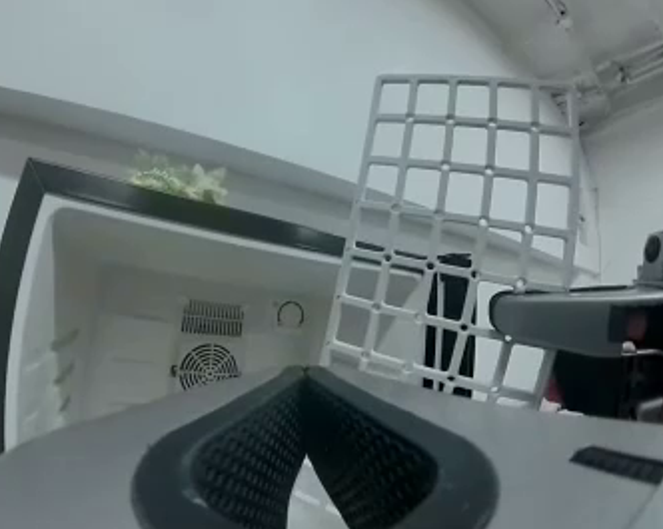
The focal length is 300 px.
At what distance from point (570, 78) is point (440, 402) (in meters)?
2.956

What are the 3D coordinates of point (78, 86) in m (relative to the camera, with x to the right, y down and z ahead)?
(-0.485, -0.327, 0.402)

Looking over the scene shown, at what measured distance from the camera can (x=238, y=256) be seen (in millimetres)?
237

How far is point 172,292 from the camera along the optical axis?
0.366m

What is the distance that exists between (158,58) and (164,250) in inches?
21.61

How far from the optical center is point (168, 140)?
0.548 m

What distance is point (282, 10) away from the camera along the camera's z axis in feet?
2.190

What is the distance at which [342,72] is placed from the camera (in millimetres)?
762

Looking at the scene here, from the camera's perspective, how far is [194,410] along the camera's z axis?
79 millimetres

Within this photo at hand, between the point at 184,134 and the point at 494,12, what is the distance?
2.077 metres

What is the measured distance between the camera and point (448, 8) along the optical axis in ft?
3.975

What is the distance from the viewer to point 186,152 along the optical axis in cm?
59.7

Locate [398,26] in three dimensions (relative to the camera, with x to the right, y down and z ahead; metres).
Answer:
(0.277, -0.907, 0.941)

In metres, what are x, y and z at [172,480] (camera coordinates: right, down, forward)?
(-0.031, 0.046, 0.052)

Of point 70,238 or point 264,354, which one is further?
point 264,354

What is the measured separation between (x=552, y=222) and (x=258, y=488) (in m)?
1.961

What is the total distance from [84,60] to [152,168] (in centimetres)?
38.4

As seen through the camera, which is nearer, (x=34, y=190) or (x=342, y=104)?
(x=34, y=190)

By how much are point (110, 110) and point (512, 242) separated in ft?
4.735

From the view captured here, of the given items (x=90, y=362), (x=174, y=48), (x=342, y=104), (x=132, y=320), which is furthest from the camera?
(x=342, y=104)

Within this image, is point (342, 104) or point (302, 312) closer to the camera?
point (302, 312)

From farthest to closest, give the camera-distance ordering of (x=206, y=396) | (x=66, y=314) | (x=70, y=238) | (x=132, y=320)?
(x=132, y=320) > (x=66, y=314) > (x=70, y=238) > (x=206, y=396)

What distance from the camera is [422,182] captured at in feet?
2.932
